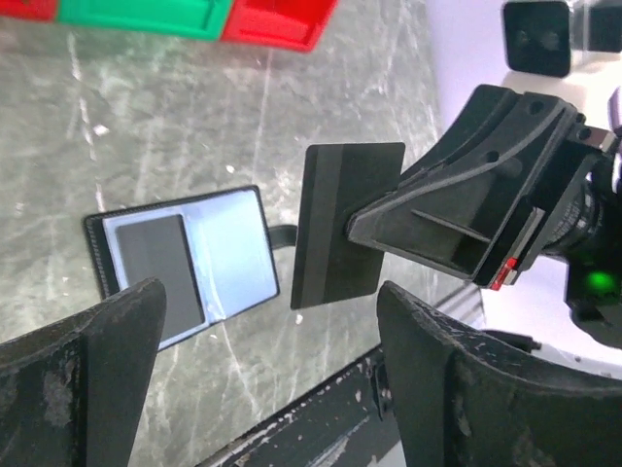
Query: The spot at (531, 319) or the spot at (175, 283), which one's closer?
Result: The closer one is the spot at (175, 283).
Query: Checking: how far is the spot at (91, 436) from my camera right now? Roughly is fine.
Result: 91 millimetres from the camera.
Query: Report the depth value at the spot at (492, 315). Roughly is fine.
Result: Looks like 794 millimetres.
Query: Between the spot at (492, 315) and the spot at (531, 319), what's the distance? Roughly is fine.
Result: Straight line: 65 millimetres.
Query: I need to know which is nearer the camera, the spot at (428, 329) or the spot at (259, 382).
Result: The spot at (428, 329), it seems.
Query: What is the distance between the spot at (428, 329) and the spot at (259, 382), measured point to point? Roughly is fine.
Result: The distance is about 301 millimetres.
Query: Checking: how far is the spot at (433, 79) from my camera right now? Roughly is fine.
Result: Somewhere near 717 millimetres.
